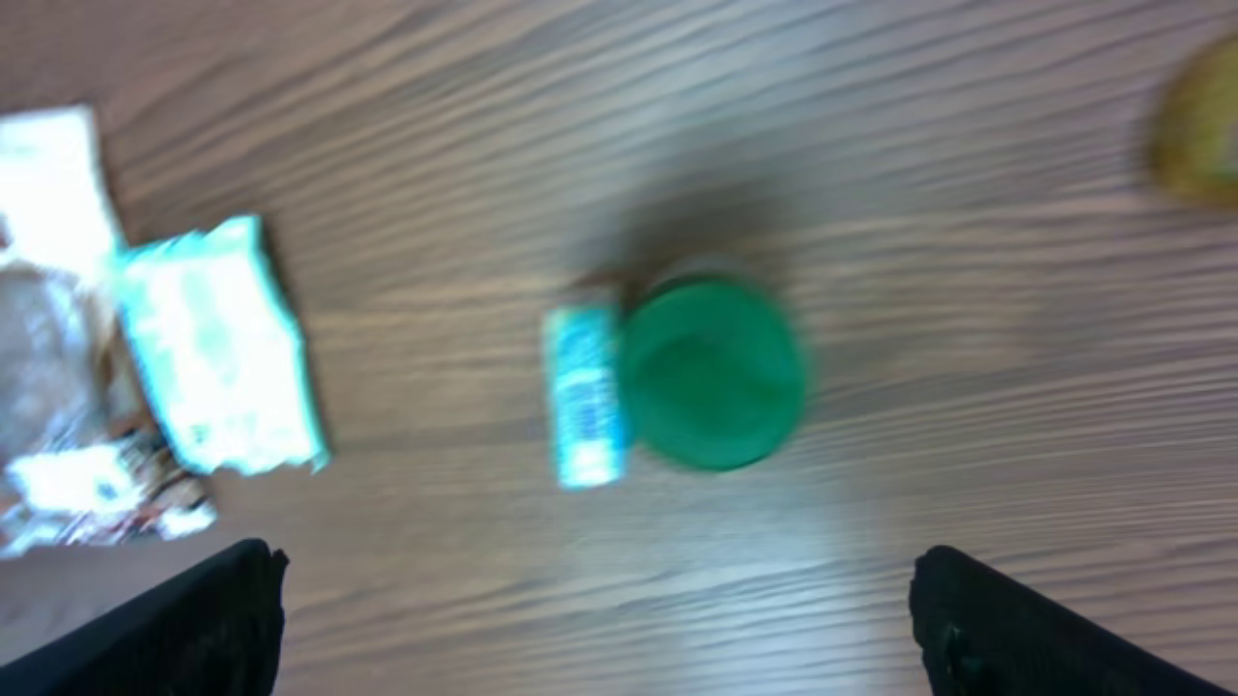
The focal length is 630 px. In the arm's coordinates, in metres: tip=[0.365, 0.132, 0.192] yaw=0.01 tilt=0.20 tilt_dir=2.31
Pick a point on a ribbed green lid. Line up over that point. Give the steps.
Ribbed green lid: pixel (710, 358)
Spot straight below the gripper: (662, 354)
Error right in the image ~ 0.016 m
Error up in the image ~ -0.001 m
Image right, in the arm's axes = (cos(yaw), sin(yaw)) = (cos(0.01), sin(0.01)) = (1.000, 0.010)
Image up, in the arm's axes = (-sin(yaw), cos(yaw)) = (-0.010, 1.000)
Move = error right * image right + error up * image up = 0.016 * (1.000, 0.010) + (-0.001) * (-0.010, 1.000) = (0.016, -0.001) m
Goal = tip + move = (0.365, 0.132) + (0.016, -0.001) = (0.381, 0.131) m
Distance to move = sqrt(0.016**2 + (-0.001)**2) = 0.016 m
Lined up before moving (within 0.02 m)? 0.016 < 0.02, so yes
